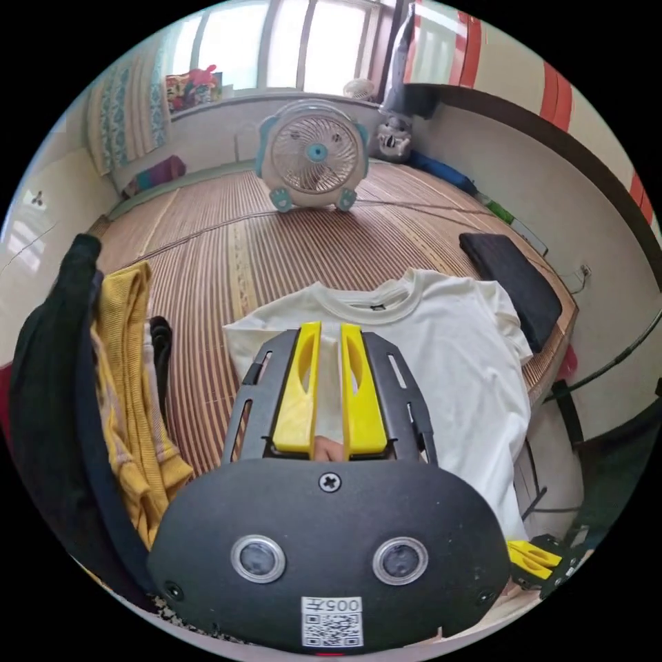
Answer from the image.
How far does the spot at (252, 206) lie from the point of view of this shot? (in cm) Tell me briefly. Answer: 47.4 centimeters or so.
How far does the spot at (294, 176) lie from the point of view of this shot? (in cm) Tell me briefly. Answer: 39.1 centimeters or so.
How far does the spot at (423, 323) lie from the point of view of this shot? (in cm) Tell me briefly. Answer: 30.8 centimeters or so.
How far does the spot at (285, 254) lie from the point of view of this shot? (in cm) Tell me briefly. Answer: 36.4 centimeters or so.
